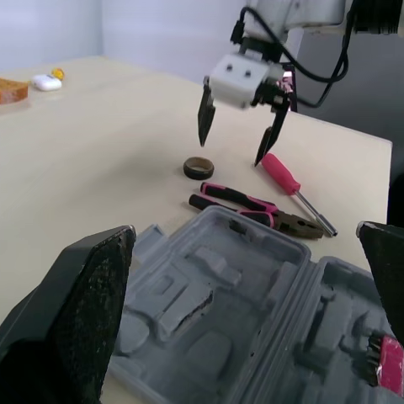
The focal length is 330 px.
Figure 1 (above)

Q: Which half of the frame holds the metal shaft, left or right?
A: right
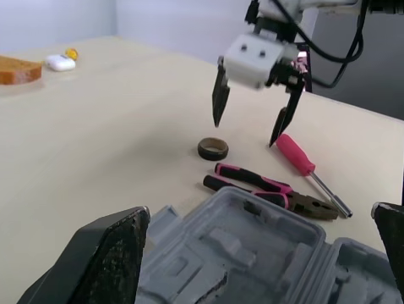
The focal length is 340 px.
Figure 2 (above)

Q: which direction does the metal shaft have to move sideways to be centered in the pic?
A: left
